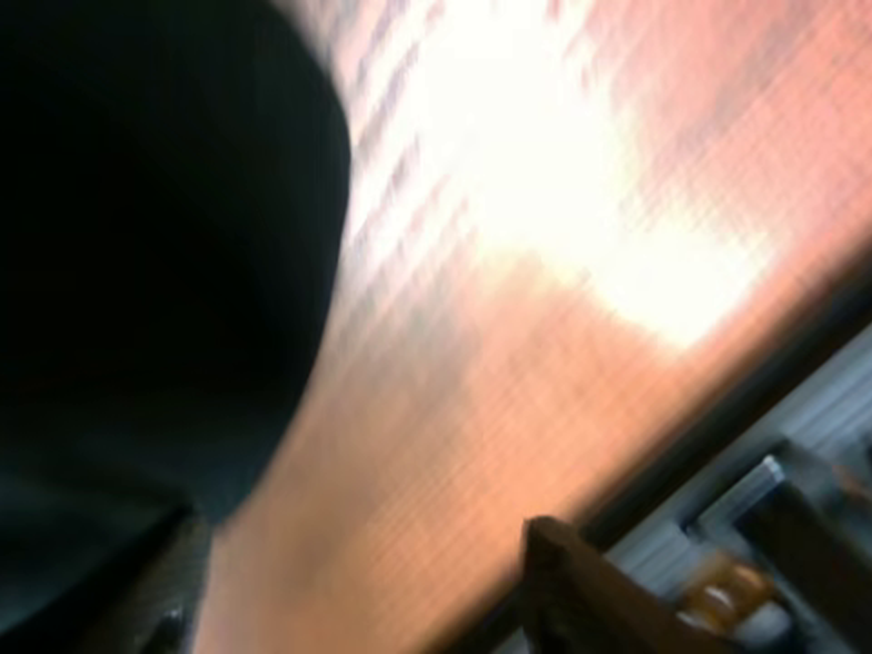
1. I'm trying to aim at the black garment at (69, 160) — tell me the sideways and up/down shift.
44 millimetres to the left / 56 millimetres up
2. If the gripper moves 30 millimetres in the direction it points, is it still short of the black garment, or not? True or false?
false
